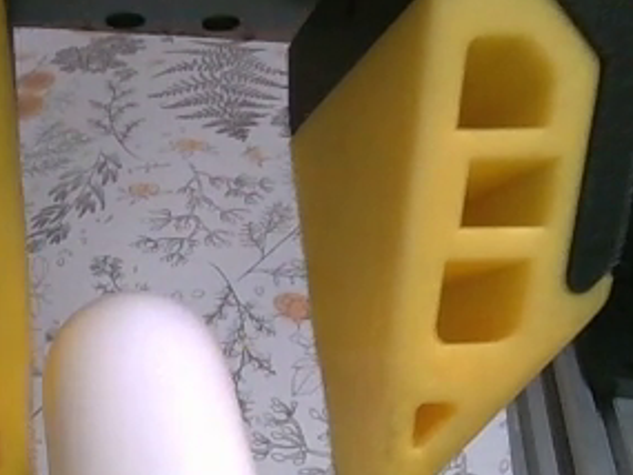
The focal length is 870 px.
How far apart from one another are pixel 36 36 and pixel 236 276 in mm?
342

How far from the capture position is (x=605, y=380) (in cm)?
39.2

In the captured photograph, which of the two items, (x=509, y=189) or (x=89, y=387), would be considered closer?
(x=89, y=387)

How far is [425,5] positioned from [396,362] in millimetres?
40

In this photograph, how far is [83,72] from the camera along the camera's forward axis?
62.1 centimetres

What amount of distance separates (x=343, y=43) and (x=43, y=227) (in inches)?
14.73

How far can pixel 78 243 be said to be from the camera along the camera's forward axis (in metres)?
0.454

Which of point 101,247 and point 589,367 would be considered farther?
point 101,247

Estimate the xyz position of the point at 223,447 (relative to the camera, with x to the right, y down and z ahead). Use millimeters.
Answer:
(-9, 20, 83)

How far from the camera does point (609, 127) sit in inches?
3.99

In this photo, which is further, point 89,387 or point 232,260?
point 232,260

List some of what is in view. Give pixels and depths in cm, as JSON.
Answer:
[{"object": "case", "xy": [141, 429], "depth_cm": 8.0}]

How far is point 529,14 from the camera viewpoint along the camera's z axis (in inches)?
3.78

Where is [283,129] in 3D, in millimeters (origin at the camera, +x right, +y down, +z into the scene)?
(-23, -69, 568)

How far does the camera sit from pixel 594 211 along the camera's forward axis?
0.103m

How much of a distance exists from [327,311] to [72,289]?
0.322m

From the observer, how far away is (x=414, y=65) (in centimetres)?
9.8

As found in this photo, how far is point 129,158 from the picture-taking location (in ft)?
1.732
